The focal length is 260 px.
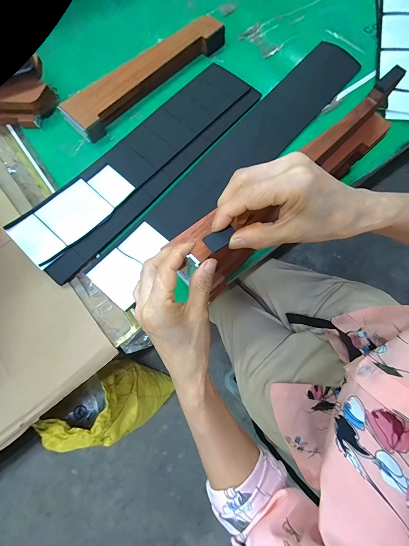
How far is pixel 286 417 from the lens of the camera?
43.3 cm

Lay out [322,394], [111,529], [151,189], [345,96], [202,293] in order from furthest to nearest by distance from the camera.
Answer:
[111,529], [345,96], [151,189], [322,394], [202,293]

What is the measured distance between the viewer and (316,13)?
551mm

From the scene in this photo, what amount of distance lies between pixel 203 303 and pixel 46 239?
1.067ft

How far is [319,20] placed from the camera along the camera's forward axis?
1.808ft

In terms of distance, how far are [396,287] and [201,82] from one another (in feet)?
3.627

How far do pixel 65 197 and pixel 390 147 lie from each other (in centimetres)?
58.1

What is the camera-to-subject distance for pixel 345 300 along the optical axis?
494 mm

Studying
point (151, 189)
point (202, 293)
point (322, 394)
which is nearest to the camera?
point (202, 293)

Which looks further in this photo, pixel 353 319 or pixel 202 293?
pixel 353 319

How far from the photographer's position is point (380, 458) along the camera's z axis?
0.177 metres

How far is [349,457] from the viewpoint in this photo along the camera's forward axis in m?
0.193

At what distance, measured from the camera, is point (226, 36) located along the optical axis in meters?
0.544

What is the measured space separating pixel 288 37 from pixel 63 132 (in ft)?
1.621

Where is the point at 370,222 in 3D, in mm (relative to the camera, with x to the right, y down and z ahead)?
(129, -40, 203)

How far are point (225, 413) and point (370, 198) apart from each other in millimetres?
235

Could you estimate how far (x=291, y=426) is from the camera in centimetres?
42.5

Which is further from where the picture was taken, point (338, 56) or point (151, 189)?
point (338, 56)

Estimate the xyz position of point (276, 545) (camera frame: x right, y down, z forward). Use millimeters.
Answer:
(59, 223, 213)

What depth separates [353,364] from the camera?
0.812 ft

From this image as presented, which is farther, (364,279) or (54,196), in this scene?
(364,279)

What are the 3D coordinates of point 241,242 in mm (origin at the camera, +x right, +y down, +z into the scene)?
(30, -25, 211)

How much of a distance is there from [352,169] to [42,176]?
551 mm
